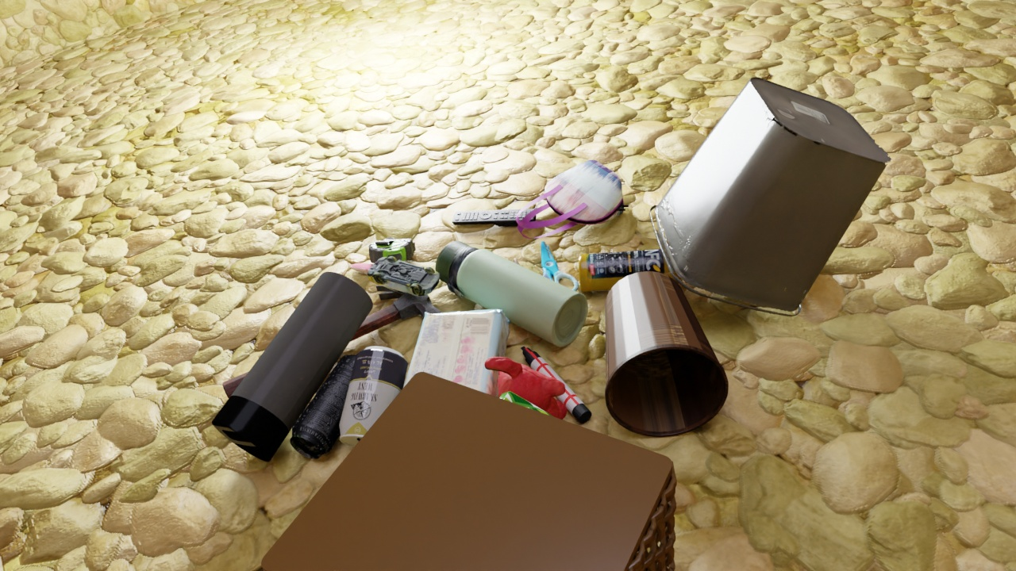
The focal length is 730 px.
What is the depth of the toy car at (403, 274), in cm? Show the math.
Opposite edges: (367, 270), (439, 281)
Physical size across the view ≈ 10.4 cm
Size in the image = √((439 - 367)² + (281 - 270)²) = 73 px
Depth = focal length × physical size / size in the image = 730 × 10.4 / 73 = 104.0 cm
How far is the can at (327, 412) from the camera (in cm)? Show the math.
Opposite edges: (356, 355), (292, 446)
Physical size across the view ≈ 13.7 cm
Size in the image = √((356 - 292)² + (446 - 355)²) = 111 px
Depth = focal length × physical size / size in the image = 730 × 13.7 / 111 = 90.1 cm
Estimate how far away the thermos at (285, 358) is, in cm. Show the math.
Opposite edges: (348, 278), (237, 445)
Physical size across the view ≈ 25.4 cm
Size in the image = √((348 - 237)² + (445 - 278)²) = 201 px
Depth = focal length × physical size / size in the image = 730 × 25.4 / 201 = 92.2 cm
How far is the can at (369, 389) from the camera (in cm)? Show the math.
Opposite edges: (379, 346), (354, 443)
Physical size across the view ≈ 12.0 cm
Size in the image = √((379 - 354)² + (443 - 346)²) = 100 px
Depth = focal length × physical size / size in the image = 730 × 12.0 / 100 = 87.6 cm
